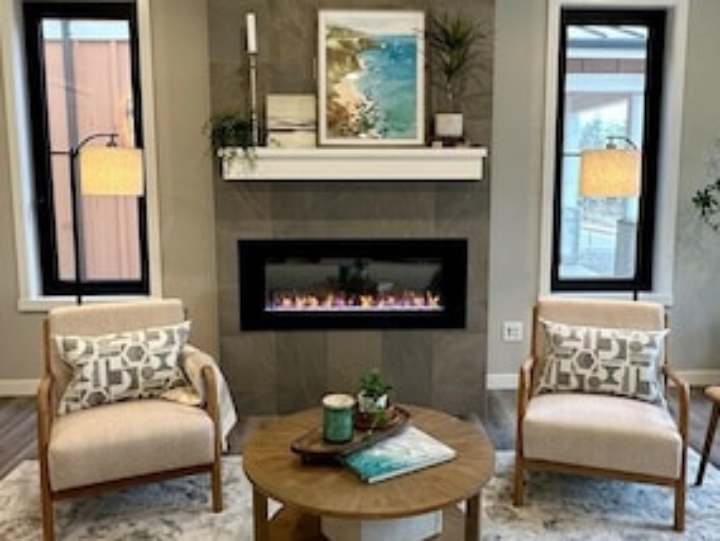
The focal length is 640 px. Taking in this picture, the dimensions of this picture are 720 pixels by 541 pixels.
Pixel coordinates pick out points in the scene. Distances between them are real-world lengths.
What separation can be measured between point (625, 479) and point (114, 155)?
2.69 meters

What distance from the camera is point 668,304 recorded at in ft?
13.3

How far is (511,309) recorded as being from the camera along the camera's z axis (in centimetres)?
410

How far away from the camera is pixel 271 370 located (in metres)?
3.76

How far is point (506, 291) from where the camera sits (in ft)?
13.4

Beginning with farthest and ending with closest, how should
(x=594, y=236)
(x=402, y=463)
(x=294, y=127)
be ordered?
1. (x=594, y=236)
2. (x=294, y=127)
3. (x=402, y=463)

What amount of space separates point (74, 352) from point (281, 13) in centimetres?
206

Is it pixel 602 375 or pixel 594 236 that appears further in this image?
pixel 594 236

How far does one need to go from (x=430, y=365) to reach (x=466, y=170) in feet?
3.73

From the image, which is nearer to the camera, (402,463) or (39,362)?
(402,463)

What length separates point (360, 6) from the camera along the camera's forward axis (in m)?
3.50

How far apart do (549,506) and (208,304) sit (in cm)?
239

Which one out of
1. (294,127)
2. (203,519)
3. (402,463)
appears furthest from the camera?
(294,127)

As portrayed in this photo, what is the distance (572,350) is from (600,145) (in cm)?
181

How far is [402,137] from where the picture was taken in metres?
3.54

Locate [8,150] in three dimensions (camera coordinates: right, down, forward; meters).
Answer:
(-2.08, -0.72, 3.90)

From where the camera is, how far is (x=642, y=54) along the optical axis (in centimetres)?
401

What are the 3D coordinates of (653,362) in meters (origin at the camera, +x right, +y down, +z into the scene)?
(1.27, 0.39, 2.74)

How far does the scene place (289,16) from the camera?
351 cm

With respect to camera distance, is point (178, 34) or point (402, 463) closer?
point (402, 463)

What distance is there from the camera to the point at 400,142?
139 inches

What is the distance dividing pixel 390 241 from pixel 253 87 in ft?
3.74

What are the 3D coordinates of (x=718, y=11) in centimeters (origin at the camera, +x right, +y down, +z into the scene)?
(220, -159, 382)
